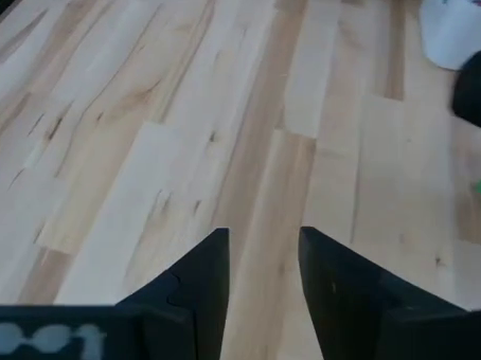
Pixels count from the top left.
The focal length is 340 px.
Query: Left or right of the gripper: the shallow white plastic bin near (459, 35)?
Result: Right, I think.
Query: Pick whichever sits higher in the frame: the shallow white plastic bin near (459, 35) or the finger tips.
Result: In the frame, the shallow white plastic bin near (459, 35) appears higher than the finger tips.
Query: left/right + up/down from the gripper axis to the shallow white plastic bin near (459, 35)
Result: It's 23.7cm to the right and 8.1cm up in the gripper's frame.
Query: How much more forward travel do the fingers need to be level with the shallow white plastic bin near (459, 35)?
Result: 31.6cm.
